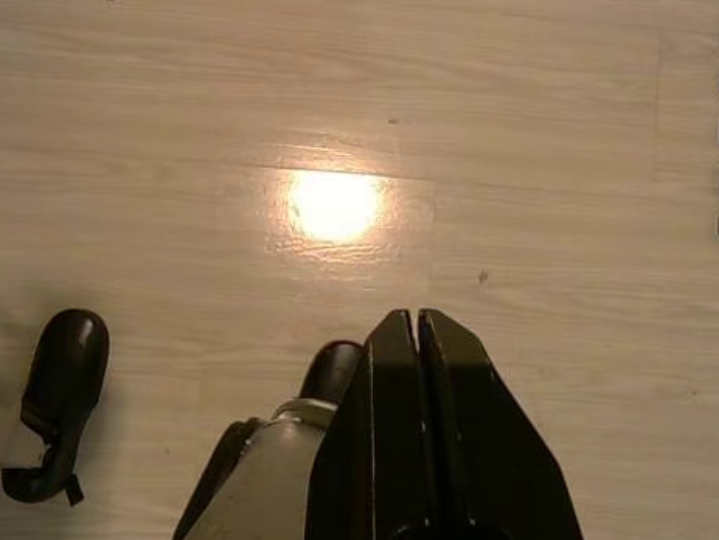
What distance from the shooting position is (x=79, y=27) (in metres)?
0.650

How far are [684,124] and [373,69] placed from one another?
0.339m

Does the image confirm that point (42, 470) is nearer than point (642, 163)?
Yes

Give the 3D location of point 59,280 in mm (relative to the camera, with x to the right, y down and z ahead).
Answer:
(-308, 10, 647)

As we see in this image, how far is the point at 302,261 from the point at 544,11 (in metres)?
0.374

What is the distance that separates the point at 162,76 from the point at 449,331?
0.634 meters

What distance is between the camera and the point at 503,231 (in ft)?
2.171

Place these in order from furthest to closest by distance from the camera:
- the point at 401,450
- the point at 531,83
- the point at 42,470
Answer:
the point at 531,83 > the point at 42,470 > the point at 401,450

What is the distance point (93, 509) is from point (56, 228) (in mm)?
289

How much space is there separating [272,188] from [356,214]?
0.299 ft

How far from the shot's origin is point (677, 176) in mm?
667

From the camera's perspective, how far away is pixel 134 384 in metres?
0.648

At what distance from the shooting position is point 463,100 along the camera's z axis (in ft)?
2.171

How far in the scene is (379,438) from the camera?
7.3 cm

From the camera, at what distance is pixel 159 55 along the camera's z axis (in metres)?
0.651

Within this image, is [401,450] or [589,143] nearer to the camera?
[401,450]

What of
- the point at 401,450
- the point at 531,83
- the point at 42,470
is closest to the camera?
the point at 401,450

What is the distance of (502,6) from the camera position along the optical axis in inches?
26.18

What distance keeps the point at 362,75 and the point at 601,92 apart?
0.845ft

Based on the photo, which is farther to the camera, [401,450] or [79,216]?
[79,216]

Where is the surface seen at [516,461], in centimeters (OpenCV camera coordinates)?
(1.8, 2.1, 7.1)

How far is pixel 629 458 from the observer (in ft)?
2.204

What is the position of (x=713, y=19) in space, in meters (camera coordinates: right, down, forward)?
(0.384, -0.272, 0.668)
